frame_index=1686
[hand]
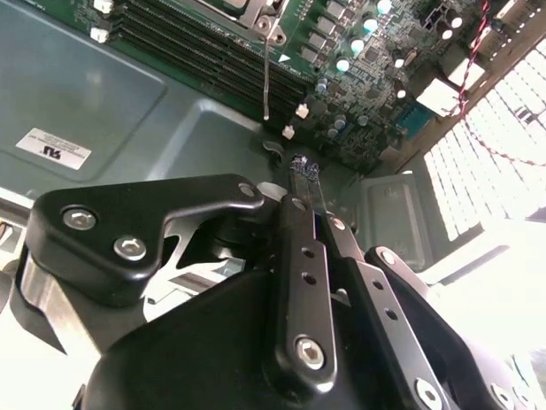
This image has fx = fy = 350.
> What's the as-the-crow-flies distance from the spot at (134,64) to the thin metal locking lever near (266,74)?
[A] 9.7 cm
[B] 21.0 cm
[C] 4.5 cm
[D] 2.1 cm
A
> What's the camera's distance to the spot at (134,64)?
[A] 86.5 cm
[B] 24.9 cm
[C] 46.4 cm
B
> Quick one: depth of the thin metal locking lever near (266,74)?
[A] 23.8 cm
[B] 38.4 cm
A
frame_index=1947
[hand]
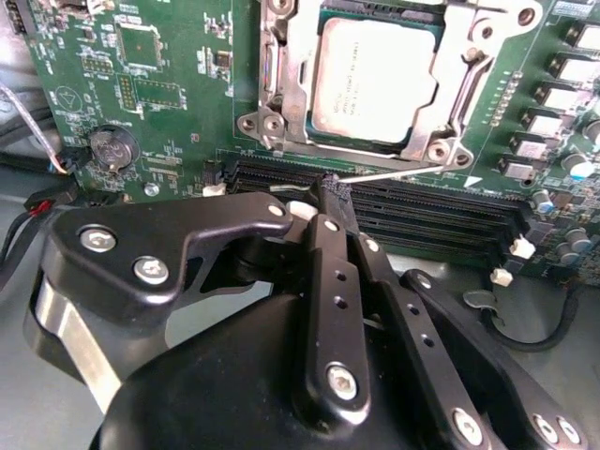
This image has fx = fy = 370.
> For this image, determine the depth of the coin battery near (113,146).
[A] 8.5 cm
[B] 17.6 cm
B
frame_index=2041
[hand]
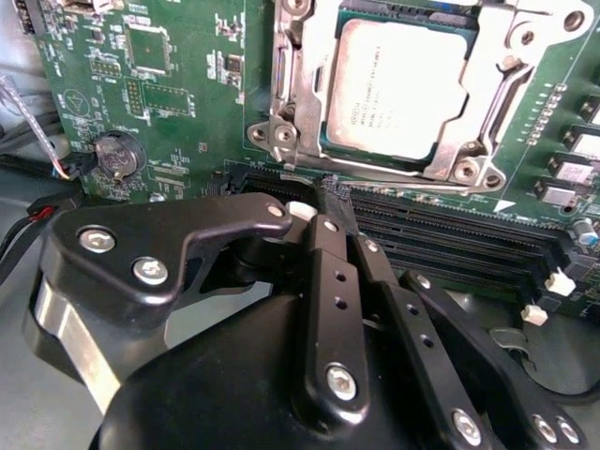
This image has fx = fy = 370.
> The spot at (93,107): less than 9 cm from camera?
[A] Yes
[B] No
B
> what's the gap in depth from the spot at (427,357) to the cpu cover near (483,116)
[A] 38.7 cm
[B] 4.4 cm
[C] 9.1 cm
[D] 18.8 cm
B
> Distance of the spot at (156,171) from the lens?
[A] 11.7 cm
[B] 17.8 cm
B
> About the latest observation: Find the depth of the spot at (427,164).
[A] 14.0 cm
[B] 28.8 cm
A
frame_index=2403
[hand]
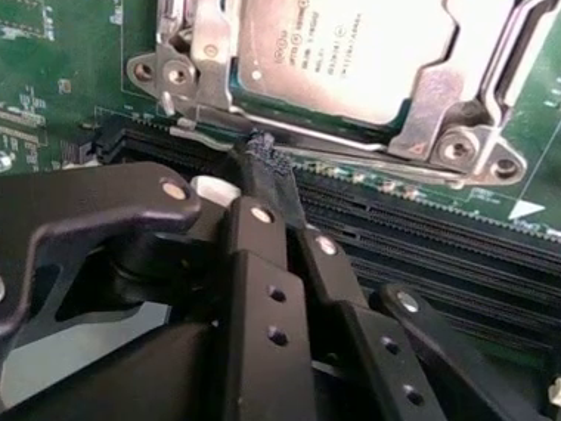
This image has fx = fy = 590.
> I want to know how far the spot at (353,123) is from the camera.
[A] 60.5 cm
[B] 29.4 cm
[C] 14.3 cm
C
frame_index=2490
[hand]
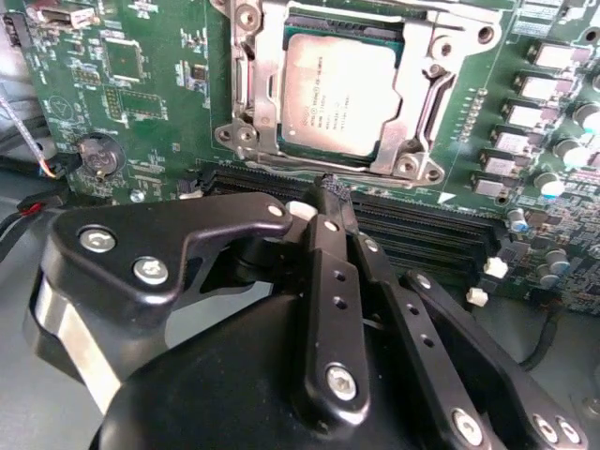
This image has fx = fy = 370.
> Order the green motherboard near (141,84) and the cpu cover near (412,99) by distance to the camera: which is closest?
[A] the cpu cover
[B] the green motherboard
A
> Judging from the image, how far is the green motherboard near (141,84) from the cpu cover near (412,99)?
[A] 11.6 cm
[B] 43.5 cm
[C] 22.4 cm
A
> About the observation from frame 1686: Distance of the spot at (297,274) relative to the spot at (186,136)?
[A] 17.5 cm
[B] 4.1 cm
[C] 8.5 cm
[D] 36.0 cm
A
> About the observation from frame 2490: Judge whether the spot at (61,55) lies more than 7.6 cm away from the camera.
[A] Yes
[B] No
A
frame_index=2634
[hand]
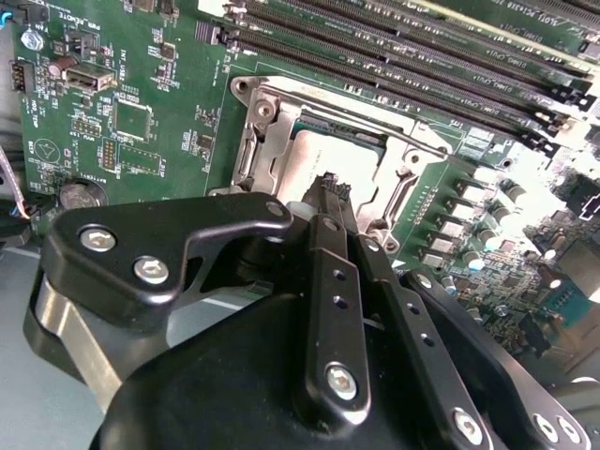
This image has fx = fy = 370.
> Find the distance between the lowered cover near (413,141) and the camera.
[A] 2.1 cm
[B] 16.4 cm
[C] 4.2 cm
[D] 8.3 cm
B
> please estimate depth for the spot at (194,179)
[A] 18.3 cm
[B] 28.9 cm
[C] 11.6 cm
A
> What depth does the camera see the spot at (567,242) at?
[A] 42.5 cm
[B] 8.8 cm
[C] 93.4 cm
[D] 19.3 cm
D
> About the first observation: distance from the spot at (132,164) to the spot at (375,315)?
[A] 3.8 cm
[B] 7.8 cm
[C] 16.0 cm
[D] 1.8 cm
C
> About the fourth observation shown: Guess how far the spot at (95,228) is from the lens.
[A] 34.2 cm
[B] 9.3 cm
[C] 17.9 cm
B
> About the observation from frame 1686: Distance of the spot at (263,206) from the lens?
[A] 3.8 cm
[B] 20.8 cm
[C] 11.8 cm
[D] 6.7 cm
C
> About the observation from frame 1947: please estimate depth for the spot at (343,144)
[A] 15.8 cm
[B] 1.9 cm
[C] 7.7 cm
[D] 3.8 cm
A
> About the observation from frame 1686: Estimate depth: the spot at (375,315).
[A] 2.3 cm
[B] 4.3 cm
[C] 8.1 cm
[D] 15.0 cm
C
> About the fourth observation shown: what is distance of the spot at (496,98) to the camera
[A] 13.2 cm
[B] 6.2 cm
A
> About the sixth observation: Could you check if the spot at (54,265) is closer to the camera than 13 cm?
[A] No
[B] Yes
B
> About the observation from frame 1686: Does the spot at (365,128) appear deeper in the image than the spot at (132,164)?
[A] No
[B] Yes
B
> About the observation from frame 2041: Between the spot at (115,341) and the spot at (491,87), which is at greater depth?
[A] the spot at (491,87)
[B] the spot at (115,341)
A
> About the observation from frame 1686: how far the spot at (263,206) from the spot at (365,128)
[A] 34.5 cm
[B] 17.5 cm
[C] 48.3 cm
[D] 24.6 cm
B
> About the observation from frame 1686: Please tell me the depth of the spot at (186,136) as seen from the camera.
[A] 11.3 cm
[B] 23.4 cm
B
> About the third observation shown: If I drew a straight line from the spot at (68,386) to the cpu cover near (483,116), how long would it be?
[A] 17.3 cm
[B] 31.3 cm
A
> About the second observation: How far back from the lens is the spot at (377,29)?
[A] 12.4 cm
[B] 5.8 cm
A
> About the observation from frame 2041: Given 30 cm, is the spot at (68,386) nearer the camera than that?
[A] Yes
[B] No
A
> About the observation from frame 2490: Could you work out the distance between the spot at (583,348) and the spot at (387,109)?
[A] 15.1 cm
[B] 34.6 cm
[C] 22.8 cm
A
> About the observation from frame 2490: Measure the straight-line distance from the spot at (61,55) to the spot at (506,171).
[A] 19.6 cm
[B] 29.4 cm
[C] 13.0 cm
A
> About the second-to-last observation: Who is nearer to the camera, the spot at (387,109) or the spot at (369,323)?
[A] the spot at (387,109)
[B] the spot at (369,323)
B
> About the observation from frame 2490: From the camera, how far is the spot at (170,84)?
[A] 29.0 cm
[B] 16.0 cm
B
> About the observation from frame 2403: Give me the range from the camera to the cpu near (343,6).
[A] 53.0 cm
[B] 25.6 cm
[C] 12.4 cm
C
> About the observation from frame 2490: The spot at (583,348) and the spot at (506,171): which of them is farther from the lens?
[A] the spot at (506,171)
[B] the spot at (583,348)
B
